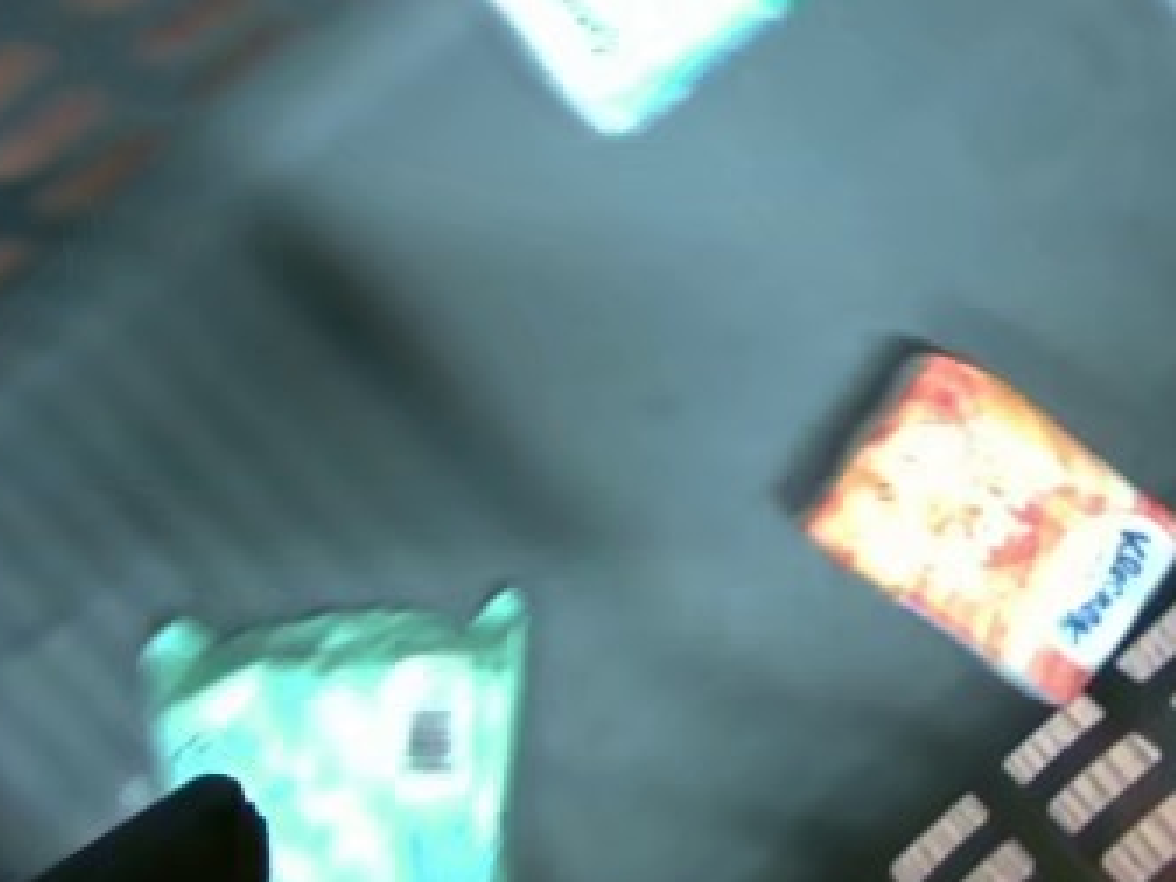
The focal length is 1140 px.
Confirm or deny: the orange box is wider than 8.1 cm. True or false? false
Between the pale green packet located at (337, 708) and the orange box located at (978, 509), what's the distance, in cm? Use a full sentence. The segment joining the pale green packet located at (337, 708) and the orange box located at (978, 509) has a length of 15.0 cm.
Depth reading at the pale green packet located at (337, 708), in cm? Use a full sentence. The photo places the pale green packet located at (337, 708) at a depth of 25.3 cm.
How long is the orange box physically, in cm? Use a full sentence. The estimated length of the orange box is 7.6 cm.
